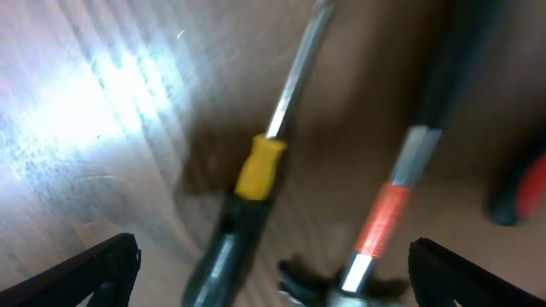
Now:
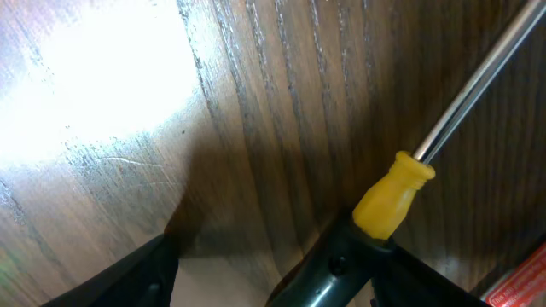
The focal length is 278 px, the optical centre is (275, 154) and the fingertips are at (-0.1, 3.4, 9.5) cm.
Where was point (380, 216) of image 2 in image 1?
[251, 184]
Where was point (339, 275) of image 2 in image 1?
[230, 232]
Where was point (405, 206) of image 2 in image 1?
[268, 174]
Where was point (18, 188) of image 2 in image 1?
out of view
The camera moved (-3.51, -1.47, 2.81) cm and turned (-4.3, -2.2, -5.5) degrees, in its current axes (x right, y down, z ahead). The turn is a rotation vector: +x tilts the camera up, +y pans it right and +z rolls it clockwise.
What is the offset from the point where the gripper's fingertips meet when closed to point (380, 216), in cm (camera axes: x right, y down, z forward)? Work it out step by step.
Same point in image 1: (251, 184)
Lens distortion: small
With the camera's turn undone = (251, 184) rotated by (4.3, 2.2, 5.5) degrees = (260, 161)
Shift in x = 260 - 380 = -120 px
Pixels from centre = 260 - 275 = -15 px
Depth = (focal length * move right - pixels from centre * move ahead) / shift = (278 * (-3.51) - (-15) * 2.81) / (-120) = (-975.78 - (-42.15)) / (-120) = -933.63 / (-120) = 7.8 cm
Right of the camera = (x - centre x) * depth / focal length = (380 - 275) * 7.8 / 278 = 2.9 cm
Down from the camera = (y - centre y) * depth / focal length = (216 - 154) * 7.8 / 278 = 1.7 cm
From the fingertips = (right, down, depth) - fingertips = (2.9, 1.7, 7.8) - (-0.1, 3.4, 9.5) = (3.0, -1.7, -1.7) cm
Would the fingertips close on that exact spot? no
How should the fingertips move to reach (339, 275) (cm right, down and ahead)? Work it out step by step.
Same point in image 1: (230, 232)
Lens distortion: small
With the camera's turn undone = (230, 232) rotated by (4.3, 2.2, 5.5) degrees = (235, 206)
Shift in x = 235 - 339 = -104 px
Pixels from centre = 235 - 275 = -40 px
Depth = (focal length * move right - pixels from centre * move ahead) / shift = (278 * (-3.51) - (-40) * 2.81) / (-104) = (-975.78 - (-112.4)) / (-104) = -863.38 / (-104) = 8.3 cm
Right of the camera = (x - centre x) * depth / focal length = (339 - 275) * 8.3 / 278 = 1.9 cm
Down from the camera = (y - centre y) * depth / focal length = (275 - 154) * 8.3 / 278 = 3.6 cm
From the fingertips = (right, down, depth) - fingertips = (1.9, 3.6, 8.3) - (-0.1, 3.4, 9.5) = (2.0, 0.2, -1.2) cm
Would the fingertips close on that exact spot? maybe
